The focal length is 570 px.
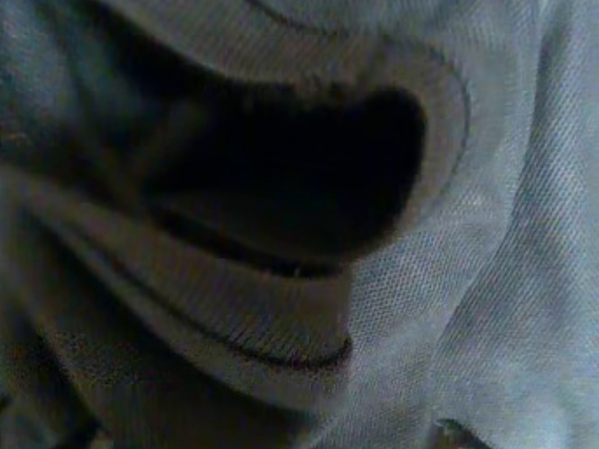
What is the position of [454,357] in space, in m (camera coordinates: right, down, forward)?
(0.035, 0.030, 0.128)

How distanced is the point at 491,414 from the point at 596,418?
2.5cm

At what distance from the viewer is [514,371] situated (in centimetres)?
12.9

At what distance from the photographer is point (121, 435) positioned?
88mm

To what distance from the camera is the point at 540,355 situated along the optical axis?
12.6 centimetres

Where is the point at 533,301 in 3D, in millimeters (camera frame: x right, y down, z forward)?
(50, 17, 123)

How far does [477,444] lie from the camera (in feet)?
0.262

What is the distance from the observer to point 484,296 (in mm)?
123

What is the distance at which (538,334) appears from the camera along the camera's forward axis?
0.410 feet

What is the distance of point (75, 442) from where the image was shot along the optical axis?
0.076m

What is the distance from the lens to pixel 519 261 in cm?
12.1

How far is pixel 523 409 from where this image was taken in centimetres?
13.4

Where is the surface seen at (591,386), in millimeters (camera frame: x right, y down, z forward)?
(67, 37, 131)
